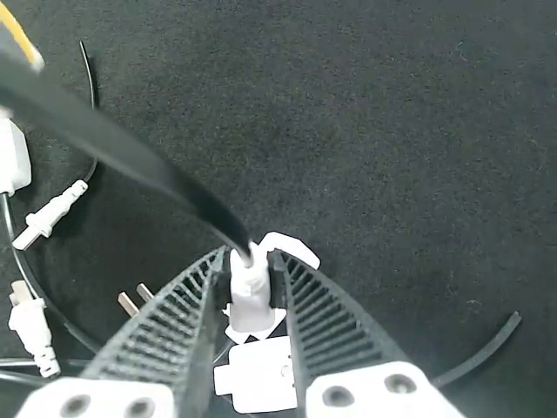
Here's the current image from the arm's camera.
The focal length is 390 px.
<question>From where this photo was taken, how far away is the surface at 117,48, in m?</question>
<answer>0.303 metres</answer>
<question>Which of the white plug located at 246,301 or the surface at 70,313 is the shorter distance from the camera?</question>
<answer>the white plug located at 246,301</answer>
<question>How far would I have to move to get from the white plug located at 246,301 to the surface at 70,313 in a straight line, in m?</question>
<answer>0.143 metres</answer>
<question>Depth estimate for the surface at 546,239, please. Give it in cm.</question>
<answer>21.1 centimetres</answer>
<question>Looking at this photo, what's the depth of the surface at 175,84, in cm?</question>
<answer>28.2 centimetres</answer>
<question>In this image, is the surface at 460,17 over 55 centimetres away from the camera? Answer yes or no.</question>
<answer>no</answer>
